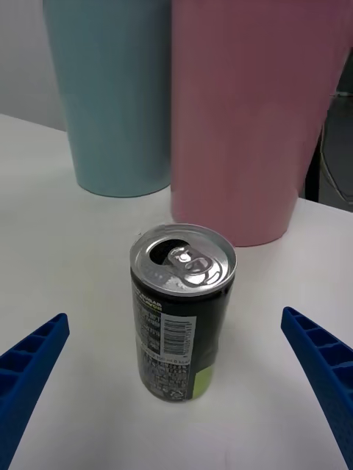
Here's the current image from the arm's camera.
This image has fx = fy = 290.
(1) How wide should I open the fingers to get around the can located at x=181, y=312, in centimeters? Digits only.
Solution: 4.6
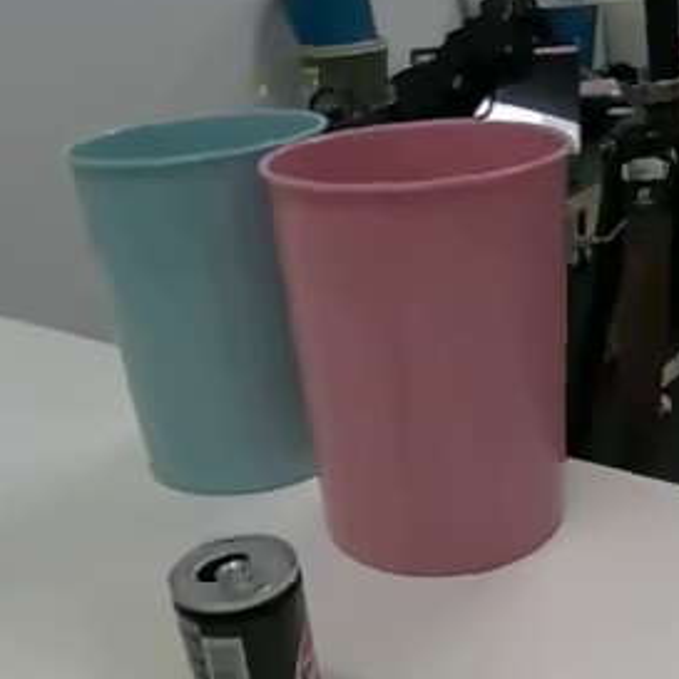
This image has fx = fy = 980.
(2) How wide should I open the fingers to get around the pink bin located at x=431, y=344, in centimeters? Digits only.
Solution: 14.5
